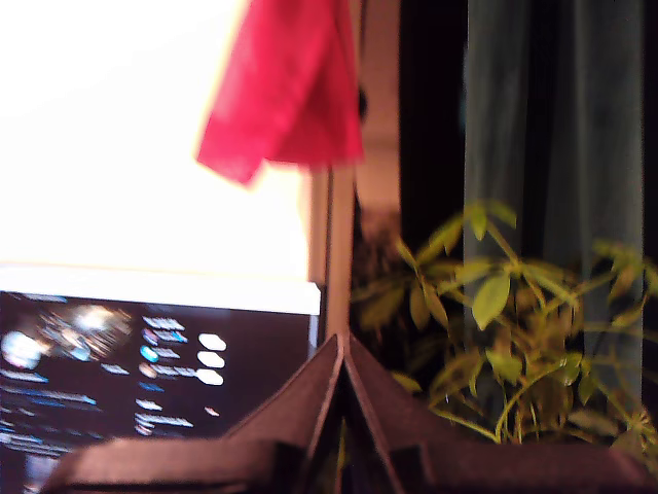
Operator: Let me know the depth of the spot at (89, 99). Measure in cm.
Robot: About 57.0cm from the camera.
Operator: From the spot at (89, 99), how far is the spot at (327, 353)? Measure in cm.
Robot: My estimate is 57.9cm.
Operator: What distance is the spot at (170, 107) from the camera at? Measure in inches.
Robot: 22.0in from the camera.
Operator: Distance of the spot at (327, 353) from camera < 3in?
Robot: Nope
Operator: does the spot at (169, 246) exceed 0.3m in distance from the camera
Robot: Yep
